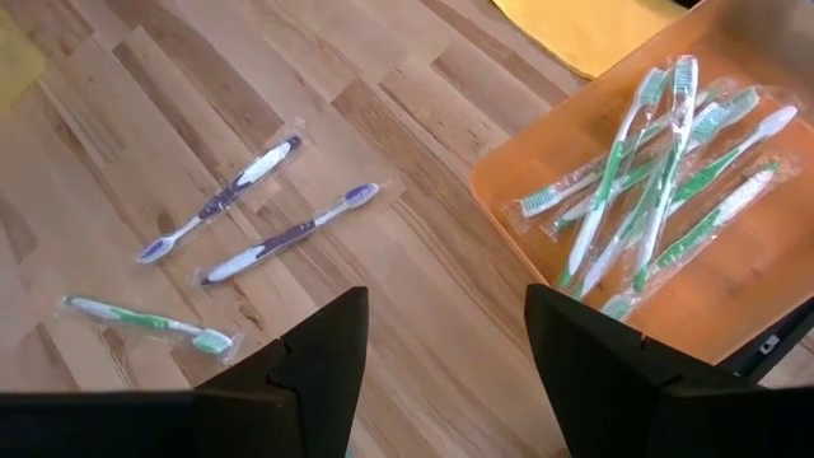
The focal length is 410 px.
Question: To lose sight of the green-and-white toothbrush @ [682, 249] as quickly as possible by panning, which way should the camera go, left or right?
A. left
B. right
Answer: A. left

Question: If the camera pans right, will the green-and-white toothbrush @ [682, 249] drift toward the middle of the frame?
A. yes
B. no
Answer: A. yes

